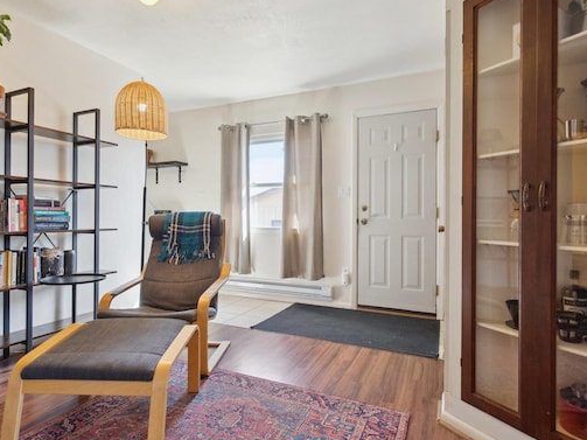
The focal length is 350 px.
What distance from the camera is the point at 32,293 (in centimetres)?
231

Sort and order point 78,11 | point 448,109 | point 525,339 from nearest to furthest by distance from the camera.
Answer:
point 525,339 < point 448,109 < point 78,11

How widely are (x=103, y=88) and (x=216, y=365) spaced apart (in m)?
2.56

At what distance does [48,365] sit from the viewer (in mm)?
1392

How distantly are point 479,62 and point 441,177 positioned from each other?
1918mm

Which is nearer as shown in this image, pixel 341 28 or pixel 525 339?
pixel 525 339

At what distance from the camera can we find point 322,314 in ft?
11.4

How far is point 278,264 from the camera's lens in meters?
4.13

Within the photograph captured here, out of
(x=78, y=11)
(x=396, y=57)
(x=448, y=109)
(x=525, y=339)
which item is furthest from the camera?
(x=396, y=57)

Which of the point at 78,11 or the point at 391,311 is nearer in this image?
the point at 78,11

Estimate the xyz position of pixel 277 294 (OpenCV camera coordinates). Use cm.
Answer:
(-19, 86, 402)

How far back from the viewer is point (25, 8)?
2313mm

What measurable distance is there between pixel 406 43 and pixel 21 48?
292cm

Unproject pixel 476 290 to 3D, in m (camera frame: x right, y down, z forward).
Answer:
(0.81, 0.31, 1.57)

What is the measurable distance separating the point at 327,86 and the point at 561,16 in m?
2.68

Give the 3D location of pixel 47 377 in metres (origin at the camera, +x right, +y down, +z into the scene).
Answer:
(-0.99, 0.63, 1.39)

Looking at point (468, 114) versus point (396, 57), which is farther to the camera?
point (396, 57)

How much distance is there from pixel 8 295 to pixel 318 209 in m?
2.69

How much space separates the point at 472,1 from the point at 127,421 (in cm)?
247

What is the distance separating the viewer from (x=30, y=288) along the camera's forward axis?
2268 millimetres

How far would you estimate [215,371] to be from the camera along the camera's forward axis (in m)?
2.15

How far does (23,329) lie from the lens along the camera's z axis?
245 cm

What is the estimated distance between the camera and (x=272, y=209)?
4.19m
